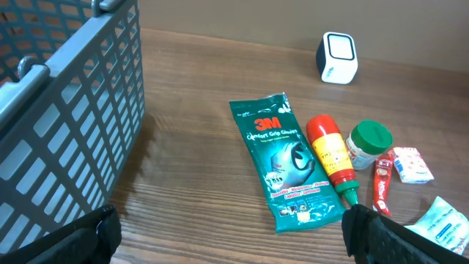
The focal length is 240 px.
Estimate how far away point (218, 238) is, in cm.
36.2
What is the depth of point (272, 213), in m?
0.38
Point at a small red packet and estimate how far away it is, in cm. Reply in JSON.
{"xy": [383, 167], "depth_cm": 47.6}
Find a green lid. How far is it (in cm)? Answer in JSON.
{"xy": [371, 136], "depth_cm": 42.6}
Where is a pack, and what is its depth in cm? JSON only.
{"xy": [302, 197], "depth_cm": 39.8}
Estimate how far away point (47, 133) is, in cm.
18.0
